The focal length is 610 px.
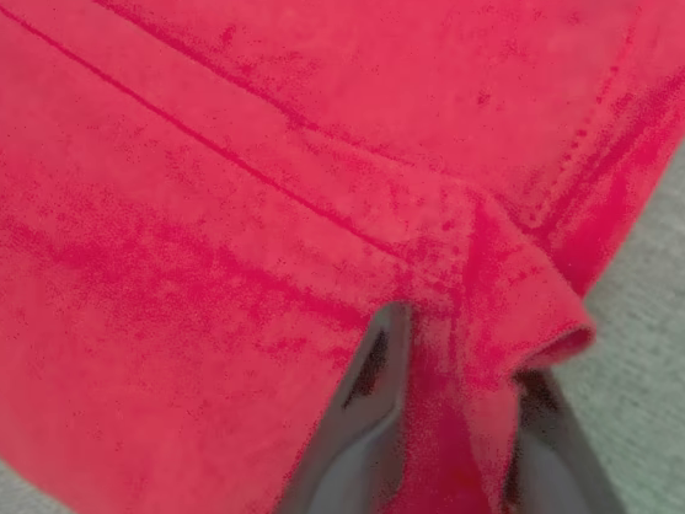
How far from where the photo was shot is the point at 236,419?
11.2cm

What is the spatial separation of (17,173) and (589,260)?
108mm

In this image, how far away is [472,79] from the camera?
11.2cm

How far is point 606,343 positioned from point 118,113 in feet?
0.326

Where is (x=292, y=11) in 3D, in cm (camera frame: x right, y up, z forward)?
(-0.9, 4.7, 12.1)

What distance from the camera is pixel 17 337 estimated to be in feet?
0.401

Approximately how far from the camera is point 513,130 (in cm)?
10.8

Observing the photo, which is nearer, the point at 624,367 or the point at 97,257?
the point at 624,367

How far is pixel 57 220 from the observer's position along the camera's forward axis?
12.4cm

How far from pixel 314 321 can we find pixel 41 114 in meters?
0.066

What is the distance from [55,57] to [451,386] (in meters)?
0.098

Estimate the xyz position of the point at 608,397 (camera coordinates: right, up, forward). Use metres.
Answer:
(0.046, -0.024, 0.099)

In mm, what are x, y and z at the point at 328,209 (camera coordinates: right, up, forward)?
(-2, 9, 112)

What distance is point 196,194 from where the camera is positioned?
0.117 meters

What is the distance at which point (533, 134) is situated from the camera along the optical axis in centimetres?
10.7

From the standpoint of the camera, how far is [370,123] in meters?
0.115

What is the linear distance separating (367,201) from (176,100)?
4.1cm

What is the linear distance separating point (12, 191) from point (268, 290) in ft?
0.176

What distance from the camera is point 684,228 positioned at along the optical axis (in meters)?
0.102

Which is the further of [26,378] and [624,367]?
[26,378]
